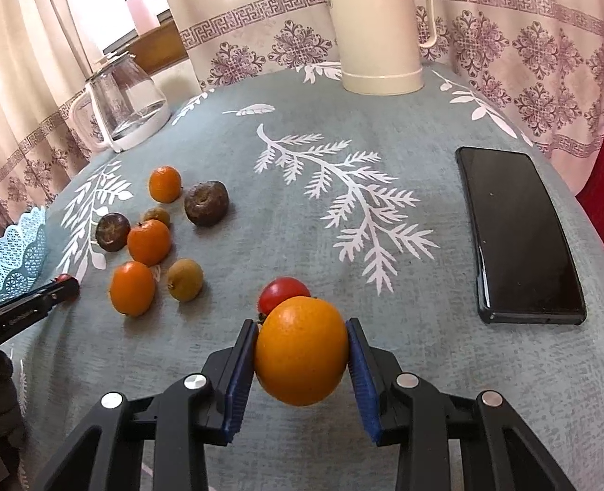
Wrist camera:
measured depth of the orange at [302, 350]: 0.09 m
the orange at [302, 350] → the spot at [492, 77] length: 0.78 m
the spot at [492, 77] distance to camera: 0.51 m
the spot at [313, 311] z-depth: 0.10 m
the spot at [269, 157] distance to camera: 0.28 m
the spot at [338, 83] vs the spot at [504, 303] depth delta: 0.29 m
